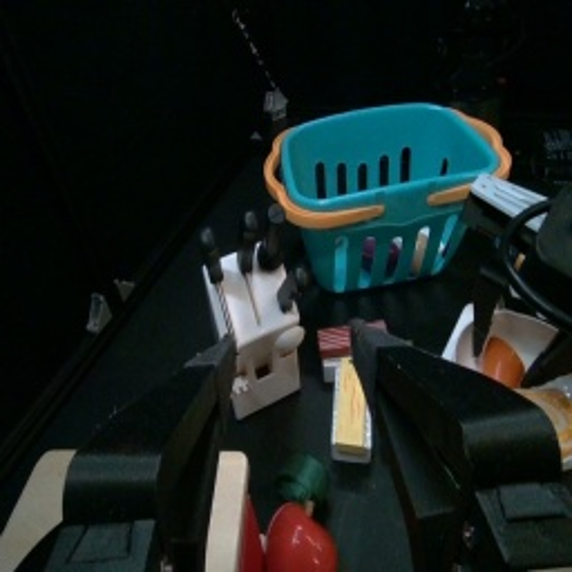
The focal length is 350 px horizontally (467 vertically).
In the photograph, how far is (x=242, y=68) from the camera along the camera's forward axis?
0.707 m

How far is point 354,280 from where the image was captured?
1.401 ft

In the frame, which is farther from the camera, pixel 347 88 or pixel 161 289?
pixel 347 88

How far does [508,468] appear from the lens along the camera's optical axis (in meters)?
0.071

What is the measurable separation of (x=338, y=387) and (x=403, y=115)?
0.311 metres

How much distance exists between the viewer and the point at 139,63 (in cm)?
47.2

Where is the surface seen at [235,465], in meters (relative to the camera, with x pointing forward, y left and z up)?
(0.206, 0.030, -0.078)

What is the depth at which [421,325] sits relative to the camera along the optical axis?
0.402 m

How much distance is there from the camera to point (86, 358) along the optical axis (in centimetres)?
42.2

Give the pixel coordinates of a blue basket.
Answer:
(378, 184)

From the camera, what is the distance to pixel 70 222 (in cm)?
40.2

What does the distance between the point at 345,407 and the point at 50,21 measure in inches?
16.44

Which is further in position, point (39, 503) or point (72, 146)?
point (72, 146)

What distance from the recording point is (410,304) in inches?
16.65

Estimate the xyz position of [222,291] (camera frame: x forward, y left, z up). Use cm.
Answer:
(28.8, 5.3, -0.1)

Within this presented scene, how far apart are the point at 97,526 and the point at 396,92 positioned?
80.6 centimetres

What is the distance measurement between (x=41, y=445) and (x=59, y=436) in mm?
18

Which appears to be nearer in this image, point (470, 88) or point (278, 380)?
point (278, 380)
